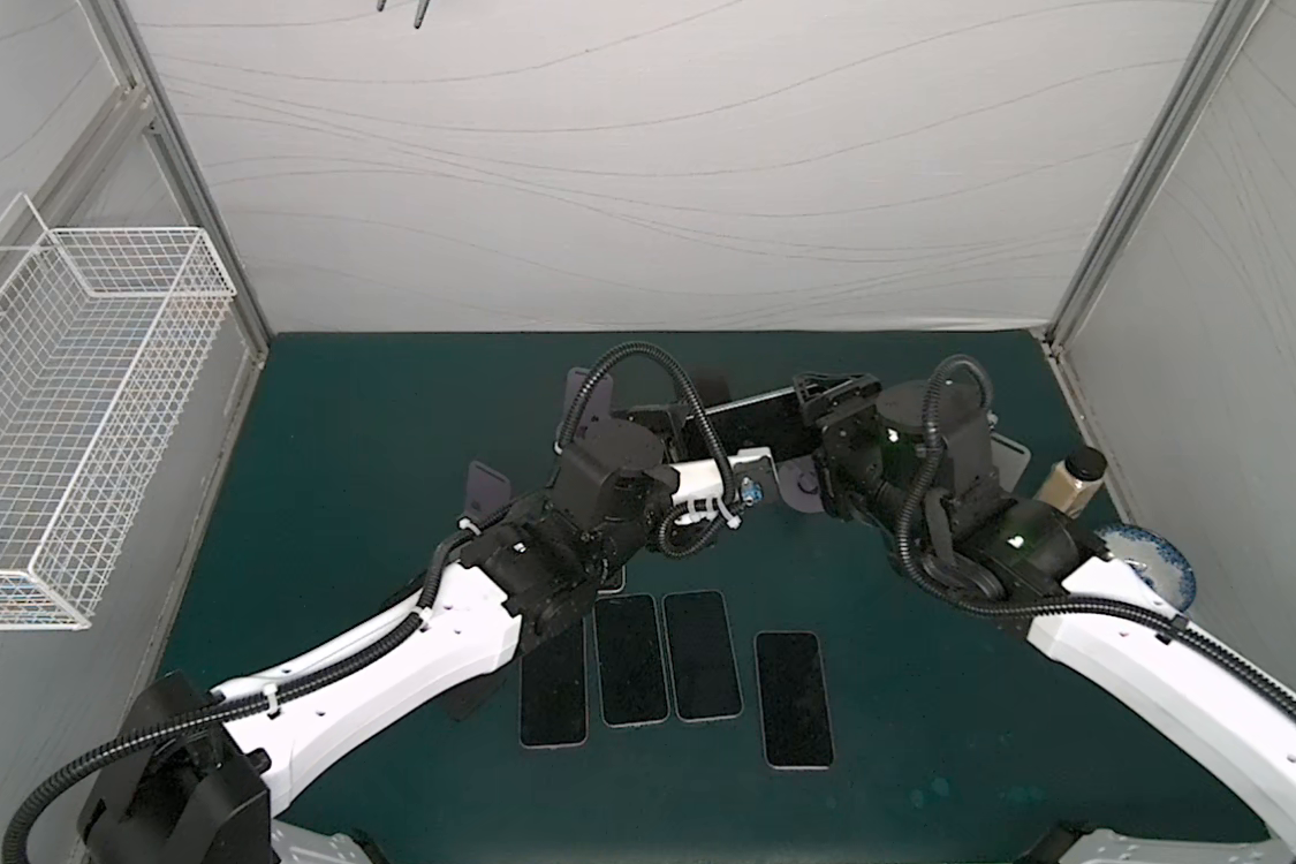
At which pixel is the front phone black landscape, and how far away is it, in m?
(630, 649), 0.930 m
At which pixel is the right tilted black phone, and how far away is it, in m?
(796, 722), 0.874 m
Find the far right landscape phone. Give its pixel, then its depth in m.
(703, 659), 0.917 m
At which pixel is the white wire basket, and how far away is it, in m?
(2, 460), 0.702 m
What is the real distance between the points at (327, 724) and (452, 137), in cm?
75.8
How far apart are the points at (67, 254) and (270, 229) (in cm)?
35.6
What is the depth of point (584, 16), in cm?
90.1
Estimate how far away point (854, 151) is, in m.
1.041
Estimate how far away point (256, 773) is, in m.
0.418
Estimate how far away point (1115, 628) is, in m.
0.495
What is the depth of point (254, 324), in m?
1.223
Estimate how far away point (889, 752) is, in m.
0.864
